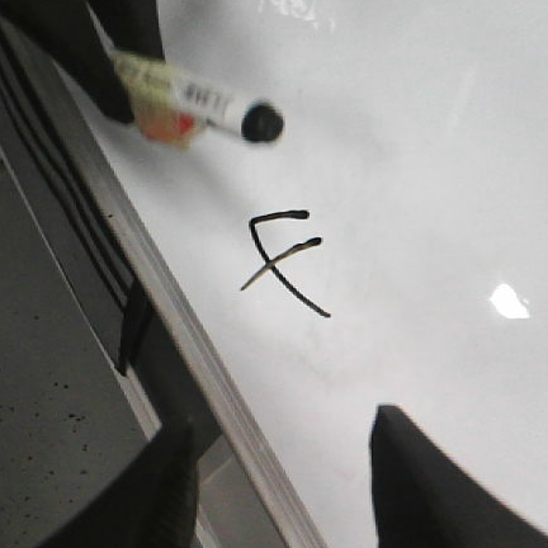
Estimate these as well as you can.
**Right or left: which way to slide the gripper toward the marker at <157, 84>?**
Left.

**The marker at <157, 84>: does the gripper go up or down in its camera picture to point straight at it?**
Up.

**What is the depth gap between the gripper fingertips and the marker at <157, 84>, along the approach direction only in m?**
Around 0.133m.

